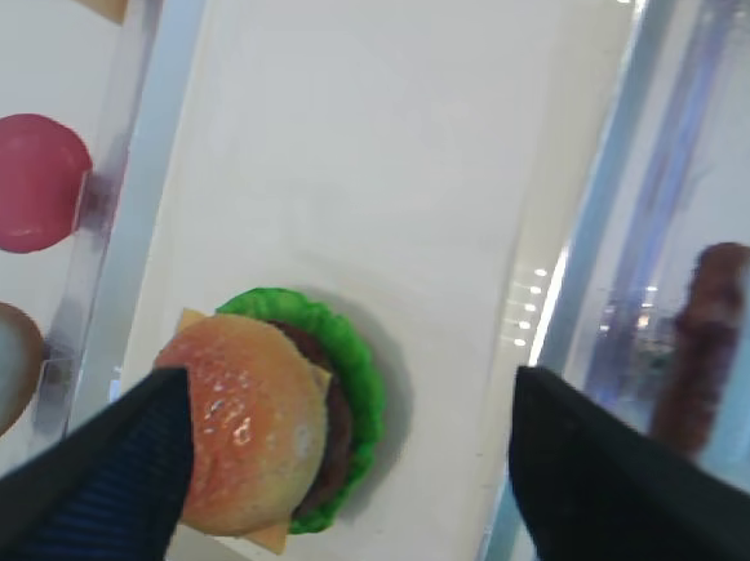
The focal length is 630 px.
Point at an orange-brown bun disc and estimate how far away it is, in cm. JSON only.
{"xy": [258, 406], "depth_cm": 24.7}
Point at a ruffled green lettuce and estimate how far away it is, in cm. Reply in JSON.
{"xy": [266, 303], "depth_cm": 31.6}
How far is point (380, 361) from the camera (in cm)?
31.4
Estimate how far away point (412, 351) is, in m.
0.31
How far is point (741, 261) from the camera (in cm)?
18.2
